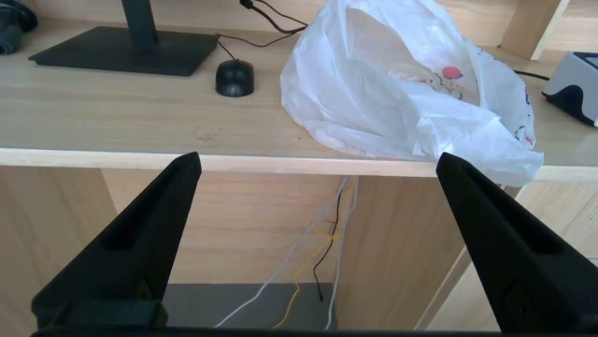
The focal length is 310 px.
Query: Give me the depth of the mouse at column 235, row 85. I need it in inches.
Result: About 15.9in from the camera.
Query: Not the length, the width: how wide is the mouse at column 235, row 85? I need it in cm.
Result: Just about 5.0cm.
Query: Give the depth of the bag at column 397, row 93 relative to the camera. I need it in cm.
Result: 23.9cm from the camera.
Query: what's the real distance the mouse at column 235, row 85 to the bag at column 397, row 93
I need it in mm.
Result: That's roughly 237mm.
